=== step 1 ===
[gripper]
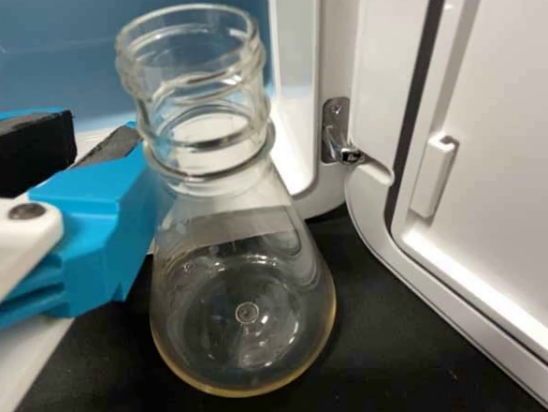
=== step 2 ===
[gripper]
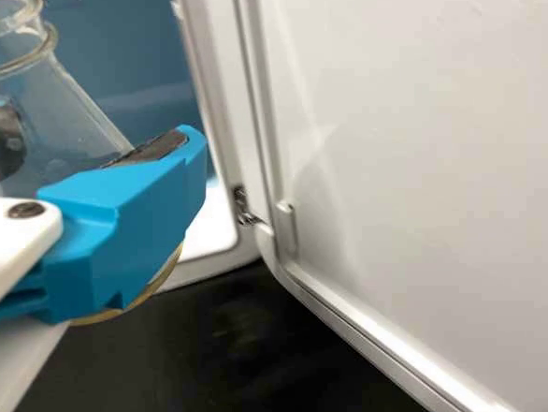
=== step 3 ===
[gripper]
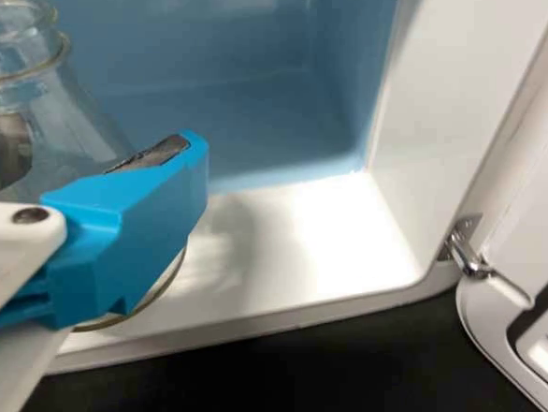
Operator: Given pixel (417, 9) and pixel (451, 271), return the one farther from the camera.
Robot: pixel (451, 271)
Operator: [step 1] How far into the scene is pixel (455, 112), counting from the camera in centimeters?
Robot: 13.8
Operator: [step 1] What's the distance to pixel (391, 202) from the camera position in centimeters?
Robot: 17.7
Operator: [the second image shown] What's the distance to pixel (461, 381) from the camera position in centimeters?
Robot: 18.8
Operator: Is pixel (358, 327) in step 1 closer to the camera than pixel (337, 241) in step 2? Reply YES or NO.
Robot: YES
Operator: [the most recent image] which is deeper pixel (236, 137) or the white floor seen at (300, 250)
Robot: pixel (236, 137)
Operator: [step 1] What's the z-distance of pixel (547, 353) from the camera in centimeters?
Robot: 14.5
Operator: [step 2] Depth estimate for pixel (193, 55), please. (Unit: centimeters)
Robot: 22.2
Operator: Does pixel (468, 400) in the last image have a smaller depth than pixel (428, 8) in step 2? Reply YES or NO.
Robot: NO
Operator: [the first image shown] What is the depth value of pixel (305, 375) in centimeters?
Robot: 17.1
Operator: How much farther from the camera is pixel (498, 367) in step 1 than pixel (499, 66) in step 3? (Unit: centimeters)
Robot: 3.2
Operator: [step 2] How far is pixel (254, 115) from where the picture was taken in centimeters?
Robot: 21.4
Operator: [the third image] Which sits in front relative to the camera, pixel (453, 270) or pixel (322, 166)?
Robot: pixel (453, 270)
